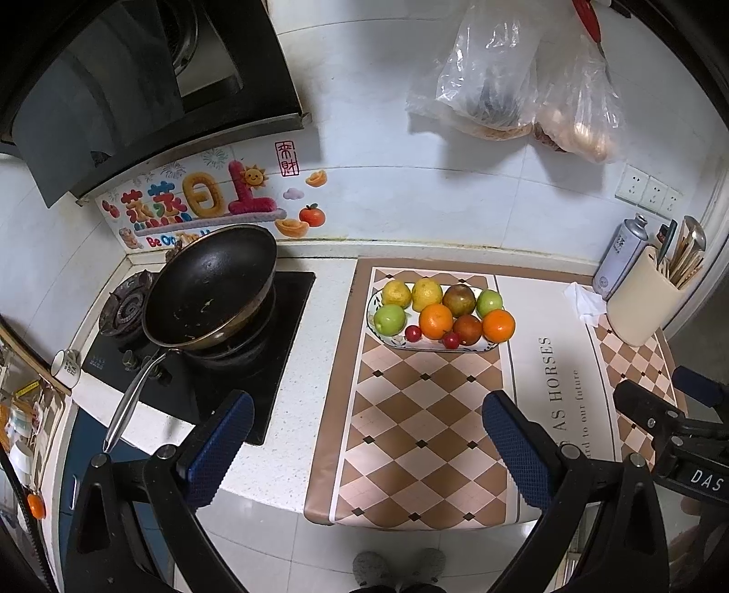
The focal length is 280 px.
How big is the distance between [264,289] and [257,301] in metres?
0.027

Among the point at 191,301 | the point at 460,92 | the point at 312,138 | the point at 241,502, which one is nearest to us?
the point at 460,92

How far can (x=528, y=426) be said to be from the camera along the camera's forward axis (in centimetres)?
7.8

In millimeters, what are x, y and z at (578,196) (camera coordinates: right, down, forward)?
(462, -246, 441)

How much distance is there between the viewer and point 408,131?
1.391 ft

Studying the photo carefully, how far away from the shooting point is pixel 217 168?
0.508 m

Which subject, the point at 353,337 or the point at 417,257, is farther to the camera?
the point at 417,257

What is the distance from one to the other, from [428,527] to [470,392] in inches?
9.25

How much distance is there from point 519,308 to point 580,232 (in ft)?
0.861

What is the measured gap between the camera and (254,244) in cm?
53.4

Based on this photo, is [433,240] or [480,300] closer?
[480,300]

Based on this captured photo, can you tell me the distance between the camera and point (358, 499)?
34.4cm

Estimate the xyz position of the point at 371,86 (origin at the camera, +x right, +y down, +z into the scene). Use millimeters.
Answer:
(9, -376, 361)

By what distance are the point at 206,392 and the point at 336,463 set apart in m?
0.286

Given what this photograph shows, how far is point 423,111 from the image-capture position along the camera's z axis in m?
0.362

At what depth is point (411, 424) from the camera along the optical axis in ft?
1.361

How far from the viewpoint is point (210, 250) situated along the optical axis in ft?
1.816
